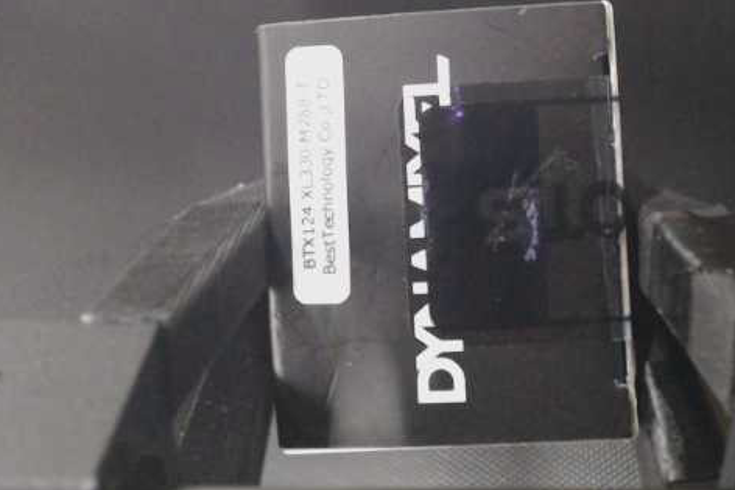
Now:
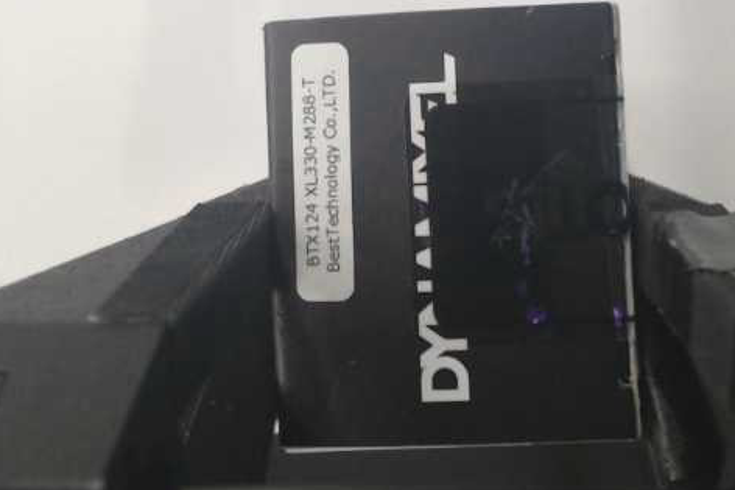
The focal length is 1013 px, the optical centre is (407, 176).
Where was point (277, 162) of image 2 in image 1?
moved
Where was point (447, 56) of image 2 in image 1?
moved
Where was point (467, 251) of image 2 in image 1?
moved
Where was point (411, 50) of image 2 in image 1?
moved
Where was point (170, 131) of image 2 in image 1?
out of view
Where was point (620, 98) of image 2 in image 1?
moved
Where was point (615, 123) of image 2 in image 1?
moved
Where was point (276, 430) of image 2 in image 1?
moved
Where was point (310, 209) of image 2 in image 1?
moved
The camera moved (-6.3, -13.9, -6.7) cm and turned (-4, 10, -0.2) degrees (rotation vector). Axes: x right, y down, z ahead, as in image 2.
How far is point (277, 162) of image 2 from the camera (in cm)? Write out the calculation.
Match in image 1: it moved, so can't triangulate
Depth ≈ 13.2 cm
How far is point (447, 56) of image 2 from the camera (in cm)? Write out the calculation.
Match in image 1: it moved, so can't triangulate
Depth ≈ 12.9 cm
